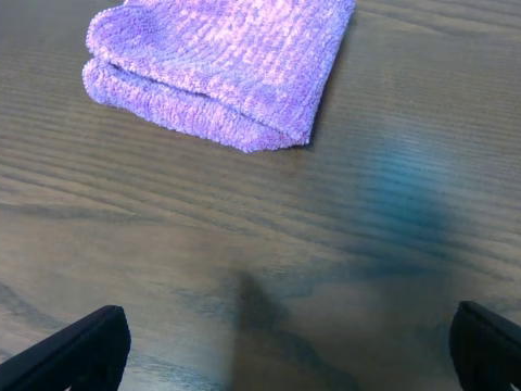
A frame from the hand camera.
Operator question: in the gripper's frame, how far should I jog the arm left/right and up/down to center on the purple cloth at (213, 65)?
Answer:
left 4.2 centimeters and up 4.9 centimeters
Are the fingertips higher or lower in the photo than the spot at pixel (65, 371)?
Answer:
higher
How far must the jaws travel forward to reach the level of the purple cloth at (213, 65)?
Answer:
15.6 centimeters
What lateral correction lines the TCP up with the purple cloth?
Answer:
left 4.2 centimeters
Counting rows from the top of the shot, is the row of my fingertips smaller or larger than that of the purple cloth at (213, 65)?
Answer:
larger
